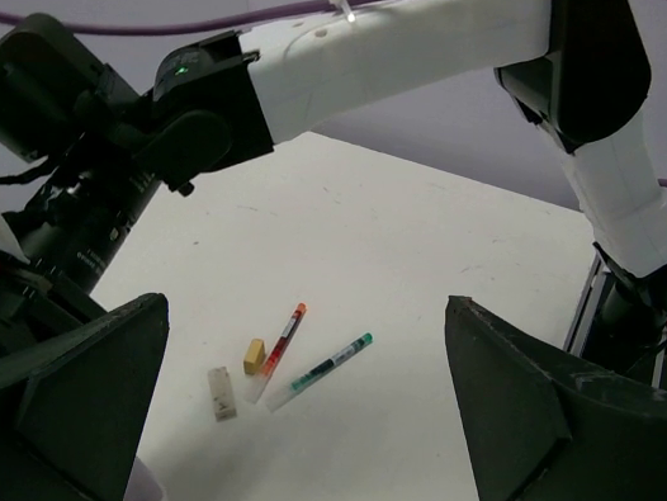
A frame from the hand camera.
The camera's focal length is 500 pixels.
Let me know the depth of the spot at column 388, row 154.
97.1 centimeters
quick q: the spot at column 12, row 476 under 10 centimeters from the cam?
yep
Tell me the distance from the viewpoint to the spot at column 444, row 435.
47.8 centimeters
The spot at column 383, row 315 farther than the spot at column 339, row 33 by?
32.4 centimeters
